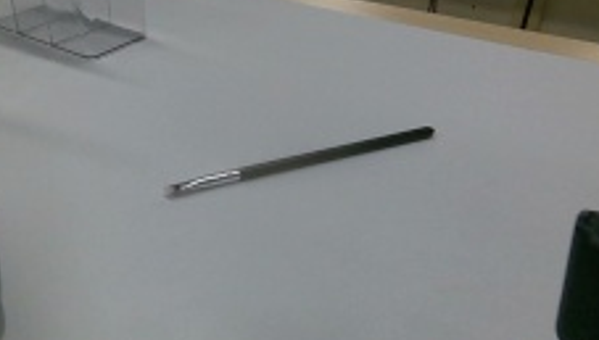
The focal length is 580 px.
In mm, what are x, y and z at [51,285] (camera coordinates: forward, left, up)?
(213, 97, -45)

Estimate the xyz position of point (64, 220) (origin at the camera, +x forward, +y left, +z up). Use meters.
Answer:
(0.246, 0.105, -0.022)

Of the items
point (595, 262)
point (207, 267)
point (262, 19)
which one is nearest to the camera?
point (595, 262)

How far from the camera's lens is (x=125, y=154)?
0.961ft

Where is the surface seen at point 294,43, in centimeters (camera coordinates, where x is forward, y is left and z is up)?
(42.7, 0.5, 9.3)

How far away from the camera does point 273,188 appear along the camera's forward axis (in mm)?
276

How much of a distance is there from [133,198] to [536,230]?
0.180 metres

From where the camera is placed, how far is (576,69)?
406 millimetres

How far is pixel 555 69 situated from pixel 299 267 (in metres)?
0.263

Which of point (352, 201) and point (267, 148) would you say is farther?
point (267, 148)

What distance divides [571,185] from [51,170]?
9.99 inches

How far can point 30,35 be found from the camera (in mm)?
411

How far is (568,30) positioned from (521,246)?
4.517 feet

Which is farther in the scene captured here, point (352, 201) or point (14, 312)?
point (352, 201)

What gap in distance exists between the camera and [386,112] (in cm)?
34.5

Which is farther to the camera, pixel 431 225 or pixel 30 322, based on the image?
pixel 431 225

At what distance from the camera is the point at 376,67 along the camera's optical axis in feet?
1.302

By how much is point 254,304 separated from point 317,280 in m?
0.028

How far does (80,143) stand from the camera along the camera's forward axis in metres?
0.299

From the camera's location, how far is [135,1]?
1.329 feet

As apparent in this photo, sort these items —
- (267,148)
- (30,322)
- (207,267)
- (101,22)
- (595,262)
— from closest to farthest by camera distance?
1. (595,262)
2. (30,322)
3. (207,267)
4. (267,148)
5. (101,22)

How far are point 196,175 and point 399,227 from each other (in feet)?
0.327

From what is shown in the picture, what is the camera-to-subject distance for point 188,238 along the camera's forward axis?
24.1cm
